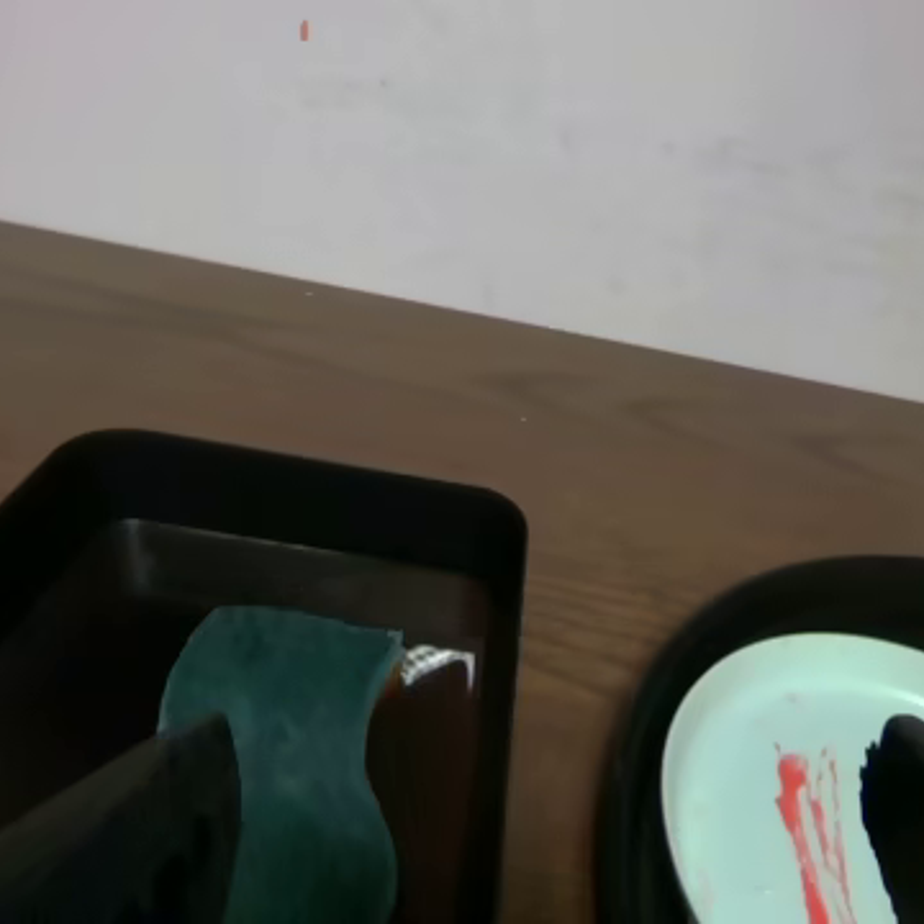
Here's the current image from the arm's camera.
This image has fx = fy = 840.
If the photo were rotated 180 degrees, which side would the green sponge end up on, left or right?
right
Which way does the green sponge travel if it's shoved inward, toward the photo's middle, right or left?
right
